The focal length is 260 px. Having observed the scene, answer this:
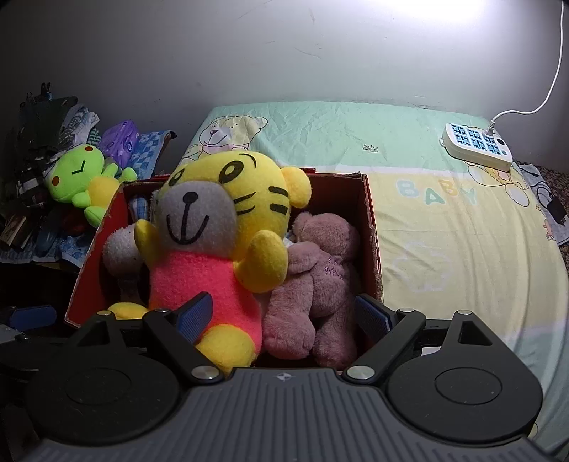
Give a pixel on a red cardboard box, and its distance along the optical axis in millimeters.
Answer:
(372, 227), 215 millimeters

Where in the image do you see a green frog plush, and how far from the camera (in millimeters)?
[82,178], 376 millimeters

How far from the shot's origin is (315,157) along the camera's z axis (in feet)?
1.535

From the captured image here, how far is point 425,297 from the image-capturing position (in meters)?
0.300

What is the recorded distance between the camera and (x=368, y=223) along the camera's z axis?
0.220 meters

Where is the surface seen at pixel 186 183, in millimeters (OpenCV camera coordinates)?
(-74, -35, 186)

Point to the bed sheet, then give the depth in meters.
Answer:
(445,220), 0.365 meters

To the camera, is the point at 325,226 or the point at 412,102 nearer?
the point at 325,226

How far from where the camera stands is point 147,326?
0.077 metres

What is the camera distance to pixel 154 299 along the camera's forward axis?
0.173 metres

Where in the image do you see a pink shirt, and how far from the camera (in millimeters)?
(198,278), 169 millimeters

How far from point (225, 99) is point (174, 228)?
55.6 centimetres

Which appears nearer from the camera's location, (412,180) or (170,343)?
(170,343)

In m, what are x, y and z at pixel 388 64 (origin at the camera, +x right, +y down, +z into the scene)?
(0.238, -0.385, 0.495)

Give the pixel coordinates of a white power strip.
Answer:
[477, 149]

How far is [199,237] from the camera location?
17.2cm

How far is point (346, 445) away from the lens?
0.034 m

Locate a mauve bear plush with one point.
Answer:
(317,270)

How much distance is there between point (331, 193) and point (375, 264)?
10.6 centimetres

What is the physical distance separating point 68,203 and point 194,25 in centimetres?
47.5

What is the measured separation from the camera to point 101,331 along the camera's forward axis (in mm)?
72

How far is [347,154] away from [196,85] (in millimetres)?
426

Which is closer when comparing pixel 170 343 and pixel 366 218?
pixel 170 343
